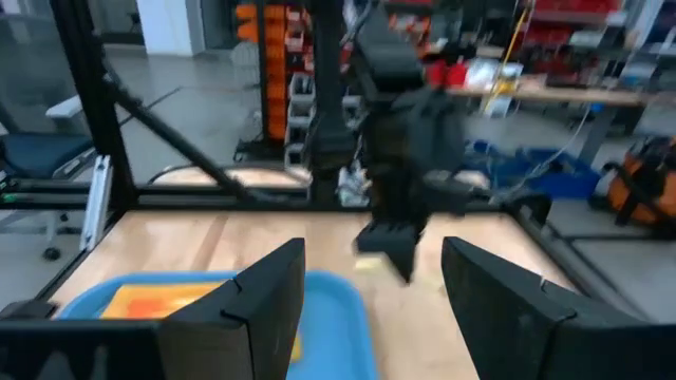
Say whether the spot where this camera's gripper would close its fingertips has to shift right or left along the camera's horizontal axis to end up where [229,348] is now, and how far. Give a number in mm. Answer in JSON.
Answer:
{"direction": "left", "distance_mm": 27}

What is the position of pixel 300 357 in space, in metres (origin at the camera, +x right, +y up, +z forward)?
(-0.044, -0.185, 0.377)

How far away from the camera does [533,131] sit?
363.6cm

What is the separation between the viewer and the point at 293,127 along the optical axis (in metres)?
2.26

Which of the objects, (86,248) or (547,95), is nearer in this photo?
(86,248)

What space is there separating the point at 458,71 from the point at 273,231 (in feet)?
6.45

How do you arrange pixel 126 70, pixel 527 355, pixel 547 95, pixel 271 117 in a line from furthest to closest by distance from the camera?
pixel 126 70 → pixel 271 117 → pixel 547 95 → pixel 527 355

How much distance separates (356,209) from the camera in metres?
0.65

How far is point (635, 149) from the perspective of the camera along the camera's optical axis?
2250 millimetres

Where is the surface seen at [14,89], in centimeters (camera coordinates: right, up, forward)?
(-170.0, 53.3, 175.5)

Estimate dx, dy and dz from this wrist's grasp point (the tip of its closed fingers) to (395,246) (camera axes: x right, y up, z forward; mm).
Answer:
(43, -35, 219)

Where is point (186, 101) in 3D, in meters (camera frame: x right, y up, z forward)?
(-1.820, 1.061, 4.010)

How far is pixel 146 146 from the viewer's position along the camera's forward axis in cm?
277.8

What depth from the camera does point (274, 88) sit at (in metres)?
2.48

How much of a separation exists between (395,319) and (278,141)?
7.753 ft

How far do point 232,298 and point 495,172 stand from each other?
9.249ft

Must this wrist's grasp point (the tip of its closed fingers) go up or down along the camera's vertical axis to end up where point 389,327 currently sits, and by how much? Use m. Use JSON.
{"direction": "down", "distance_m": 0.152}

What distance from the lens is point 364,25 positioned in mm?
386

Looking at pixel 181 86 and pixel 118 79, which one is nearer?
pixel 118 79

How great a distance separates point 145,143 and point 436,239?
2.93 m

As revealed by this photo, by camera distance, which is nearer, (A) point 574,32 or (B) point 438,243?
(B) point 438,243

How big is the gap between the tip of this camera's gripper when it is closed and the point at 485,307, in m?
0.04

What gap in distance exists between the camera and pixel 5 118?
1.74 metres

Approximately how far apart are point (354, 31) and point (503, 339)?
0.38 meters

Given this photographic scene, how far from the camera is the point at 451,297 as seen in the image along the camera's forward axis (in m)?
0.10

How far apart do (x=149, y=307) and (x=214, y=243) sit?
14.9 cm

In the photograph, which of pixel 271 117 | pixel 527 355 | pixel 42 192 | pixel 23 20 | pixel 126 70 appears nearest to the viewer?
pixel 527 355
